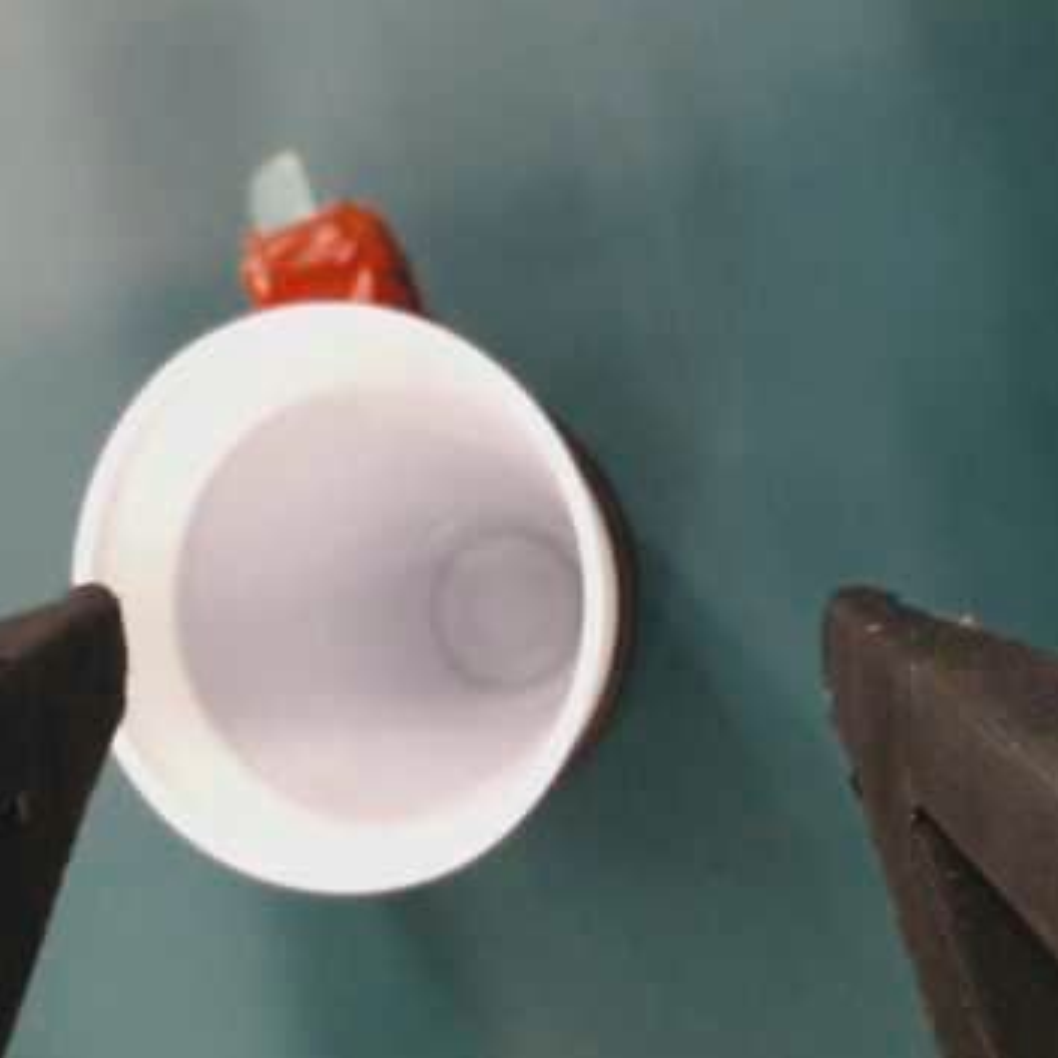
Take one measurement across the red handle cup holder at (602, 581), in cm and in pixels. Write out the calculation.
Real span ≈ 7.9 cm
Edges: (202, 850), (482, 349)
Apparent span = sqrt((482 - 202)^2 + (850 - 349)^2) = 574 px
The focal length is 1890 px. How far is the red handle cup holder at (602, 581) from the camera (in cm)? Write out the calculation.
Distance = focal length * real span / apparent span = 1890 * 7.9 / 574 = 26.0 cm
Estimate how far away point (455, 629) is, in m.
0.330
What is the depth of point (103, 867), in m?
0.343
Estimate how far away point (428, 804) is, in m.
0.281
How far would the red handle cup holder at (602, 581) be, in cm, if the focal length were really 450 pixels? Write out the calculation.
Distance = focal length * real span / apparent span = 450 * 7.9 / 574 = 6.2 cm
